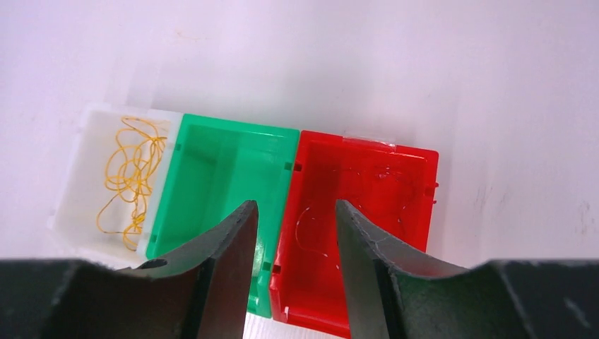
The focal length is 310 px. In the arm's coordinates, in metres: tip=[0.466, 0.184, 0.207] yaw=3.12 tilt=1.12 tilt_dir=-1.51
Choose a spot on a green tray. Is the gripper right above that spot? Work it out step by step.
Green tray: at (234, 155)
Spot straight below the gripper: (327, 224)
Offset right in the picture ~ -0.109 m
Offset up in the picture ~ 0.083 m
Picture right, in the arm's axes = (cos(yaw), sin(yaw)) = (cos(3.12), sin(3.12)) = (-1.000, 0.022)
Picture up, in the arm's axes = (-sin(yaw), cos(yaw)) = (-0.022, -1.000)
Move = offset right * picture right + offset up * picture up = -0.109 * (-1.000, 0.022) + 0.083 * (-0.022, -1.000) = (0.107, -0.085) m
New position = tip + move = (0.466, 0.184) + (0.107, -0.085) = (0.573, 0.099) m
Distance to move = sqrt(0.107**2 + (-0.085)**2) = 0.137 m
Lined up (within 0.02 m)? 0.137 >= 0.02, so no
